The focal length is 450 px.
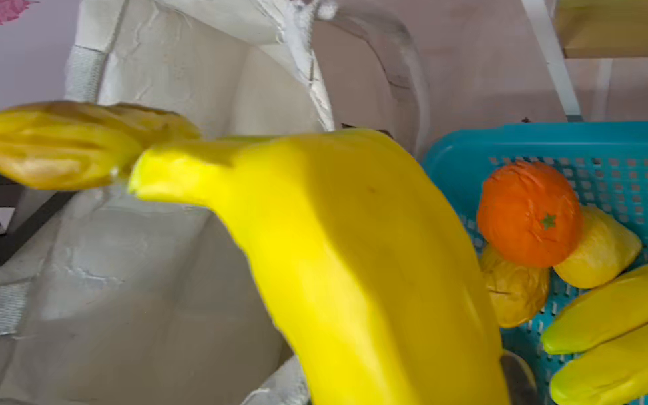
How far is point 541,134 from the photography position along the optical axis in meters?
0.281

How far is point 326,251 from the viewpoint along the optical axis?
2.83 inches

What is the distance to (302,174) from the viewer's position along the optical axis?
0.076 meters

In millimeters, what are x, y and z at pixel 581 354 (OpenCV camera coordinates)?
(174, 97, 290)

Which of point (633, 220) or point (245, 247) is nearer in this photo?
point (245, 247)

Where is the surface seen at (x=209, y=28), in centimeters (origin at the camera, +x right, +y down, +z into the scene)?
(-9.3, -13.9, 39.2)

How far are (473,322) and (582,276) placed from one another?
10.52 inches

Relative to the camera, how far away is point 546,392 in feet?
1.074

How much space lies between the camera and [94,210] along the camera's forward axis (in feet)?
1.351

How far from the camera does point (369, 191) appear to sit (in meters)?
0.076

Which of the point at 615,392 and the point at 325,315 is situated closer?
the point at 325,315

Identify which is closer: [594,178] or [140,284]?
[594,178]

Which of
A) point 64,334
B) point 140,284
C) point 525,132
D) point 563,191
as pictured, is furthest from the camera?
point 140,284

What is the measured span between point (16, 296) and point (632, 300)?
0.419m

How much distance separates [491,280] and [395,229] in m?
0.284

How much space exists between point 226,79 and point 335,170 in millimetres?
372

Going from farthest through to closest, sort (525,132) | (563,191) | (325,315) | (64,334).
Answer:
1. (64,334)
2. (525,132)
3. (563,191)
4. (325,315)

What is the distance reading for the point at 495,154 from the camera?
1.026ft

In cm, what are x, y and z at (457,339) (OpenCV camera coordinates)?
(2.2, 2.0, 7.2)

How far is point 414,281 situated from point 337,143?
0.026 m

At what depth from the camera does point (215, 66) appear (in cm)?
41.3

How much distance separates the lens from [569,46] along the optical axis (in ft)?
0.739

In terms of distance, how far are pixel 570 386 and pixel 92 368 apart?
32.1 cm
